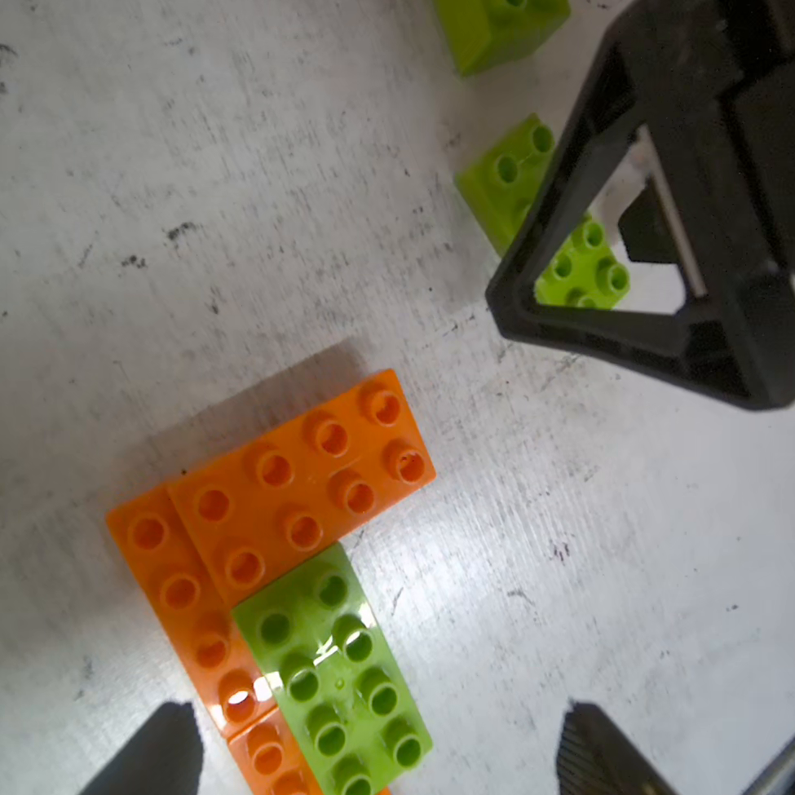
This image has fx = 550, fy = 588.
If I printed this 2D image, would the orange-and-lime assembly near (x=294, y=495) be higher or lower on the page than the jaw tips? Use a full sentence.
The orange-and-lime assembly near (x=294, y=495) is higher in the 2D image.
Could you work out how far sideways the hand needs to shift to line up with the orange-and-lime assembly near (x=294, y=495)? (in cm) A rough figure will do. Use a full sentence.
Measured sideways from the fingers, the position of the orange-and-lime assembly near (x=294, y=495) is 2 cm to the left.
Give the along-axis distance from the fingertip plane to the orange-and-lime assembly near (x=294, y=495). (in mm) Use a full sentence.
Projected onto the approach axis, the distance from the fingertips to the orange-and-lime assembly near (x=294, y=495) comes to 51 mm.
